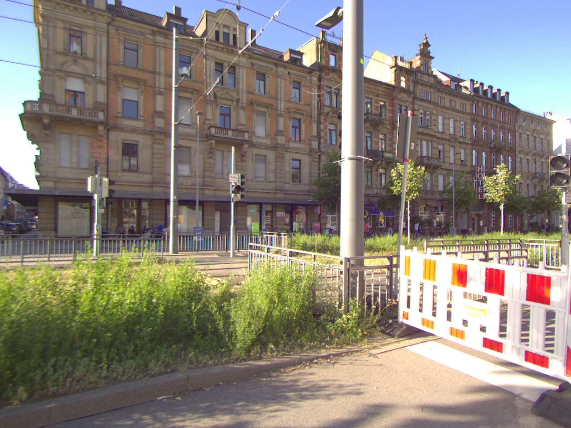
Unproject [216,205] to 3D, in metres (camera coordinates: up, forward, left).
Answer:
(0.67, 31.04, 6.07)

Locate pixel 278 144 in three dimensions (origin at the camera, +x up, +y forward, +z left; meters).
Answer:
(6.31, 33.35, 0.68)

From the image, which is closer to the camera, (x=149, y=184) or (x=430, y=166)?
(x=149, y=184)

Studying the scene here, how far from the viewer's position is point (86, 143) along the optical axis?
25.9m

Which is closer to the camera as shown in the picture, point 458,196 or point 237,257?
point 237,257

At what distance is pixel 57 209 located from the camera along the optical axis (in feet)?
80.6

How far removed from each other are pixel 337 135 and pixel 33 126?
26638 mm

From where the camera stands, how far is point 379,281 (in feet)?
26.2

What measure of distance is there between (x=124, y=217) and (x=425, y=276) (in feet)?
99.9

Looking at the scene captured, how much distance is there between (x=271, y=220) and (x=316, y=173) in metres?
6.99

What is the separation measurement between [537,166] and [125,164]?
64.4 metres

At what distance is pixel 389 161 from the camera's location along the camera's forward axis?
1592 inches

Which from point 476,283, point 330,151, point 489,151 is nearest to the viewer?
point 476,283

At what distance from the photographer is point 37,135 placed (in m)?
24.3

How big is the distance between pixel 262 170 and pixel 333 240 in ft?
55.1

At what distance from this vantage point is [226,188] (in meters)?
31.1

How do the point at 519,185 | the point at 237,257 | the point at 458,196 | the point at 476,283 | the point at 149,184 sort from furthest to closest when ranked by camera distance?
the point at 519,185 > the point at 458,196 > the point at 149,184 > the point at 237,257 > the point at 476,283

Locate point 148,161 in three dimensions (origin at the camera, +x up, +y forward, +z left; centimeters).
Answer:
(396, 2790, 1085)

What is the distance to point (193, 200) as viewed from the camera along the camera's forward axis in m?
29.4

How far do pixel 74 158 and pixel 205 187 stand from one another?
9.69 m

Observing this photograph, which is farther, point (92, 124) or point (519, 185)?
point (519, 185)

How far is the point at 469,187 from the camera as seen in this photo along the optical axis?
40.1 metres

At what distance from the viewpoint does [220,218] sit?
3118 centimetres
